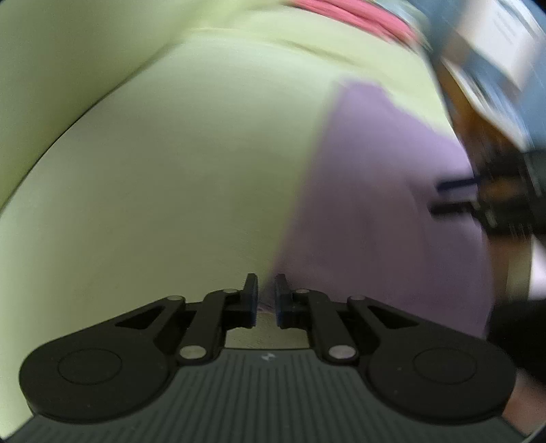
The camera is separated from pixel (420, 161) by 26.4 cm.
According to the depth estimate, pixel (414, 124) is 30.9 cm from the camera.
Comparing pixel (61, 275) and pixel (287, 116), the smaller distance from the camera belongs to pixel (61, 275).
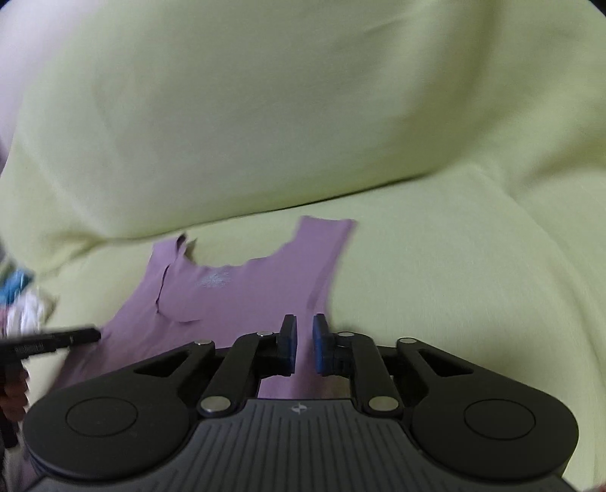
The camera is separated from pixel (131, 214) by 41.2 cm.
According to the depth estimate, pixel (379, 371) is 7.3 cm from the camera.
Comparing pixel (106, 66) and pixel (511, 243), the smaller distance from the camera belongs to pixel (511, 243).
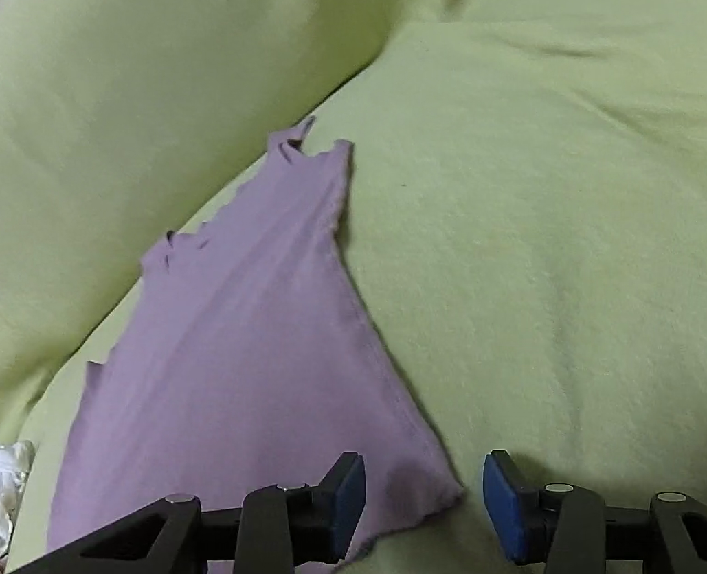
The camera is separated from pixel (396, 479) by 18.3 cm.
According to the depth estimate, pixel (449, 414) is 19.1 cm from the camera.
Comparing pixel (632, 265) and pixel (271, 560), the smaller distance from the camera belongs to pixel (271, 560).
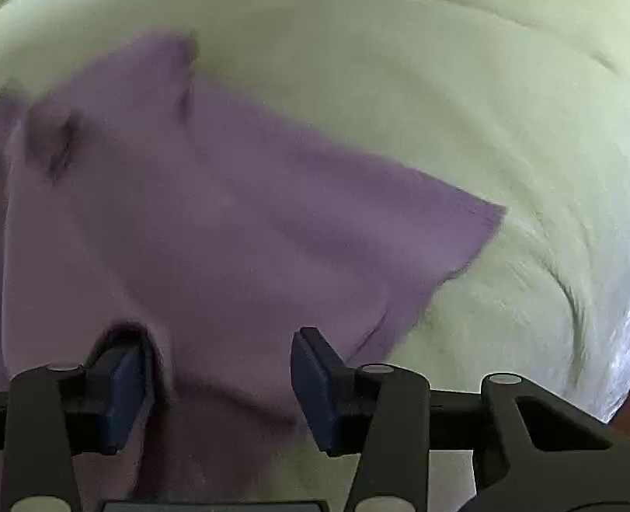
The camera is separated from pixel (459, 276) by 20.1 cm.
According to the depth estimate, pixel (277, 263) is 19.1 cm from the camera.
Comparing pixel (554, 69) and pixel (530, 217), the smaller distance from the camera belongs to pixel (530, 217).
